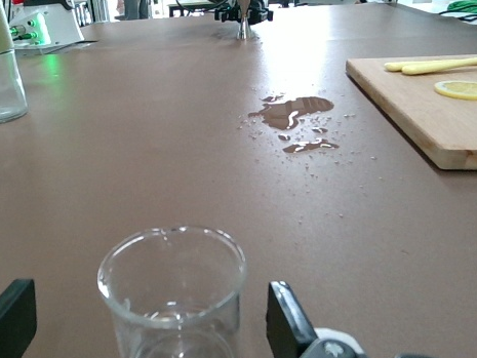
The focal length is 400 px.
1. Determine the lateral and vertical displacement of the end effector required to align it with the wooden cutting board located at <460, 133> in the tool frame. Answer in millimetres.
right by 231 millimetres and up by 52 millimetres
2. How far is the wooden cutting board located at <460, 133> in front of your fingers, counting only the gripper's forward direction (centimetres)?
14.9 centimetres
